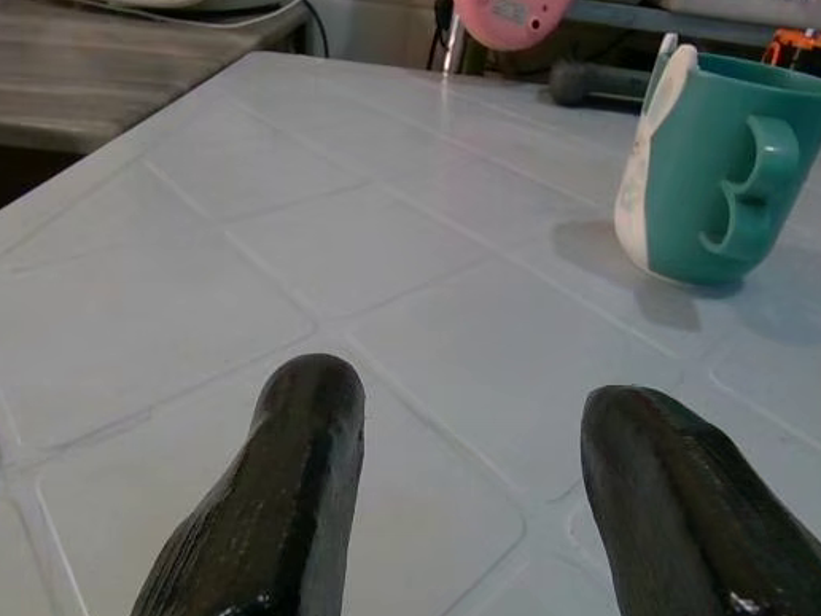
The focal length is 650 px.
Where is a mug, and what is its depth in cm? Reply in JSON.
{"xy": [731, 129], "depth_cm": 26.0}
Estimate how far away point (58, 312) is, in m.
0.23
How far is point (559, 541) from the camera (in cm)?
17.1
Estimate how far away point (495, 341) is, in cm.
24.8
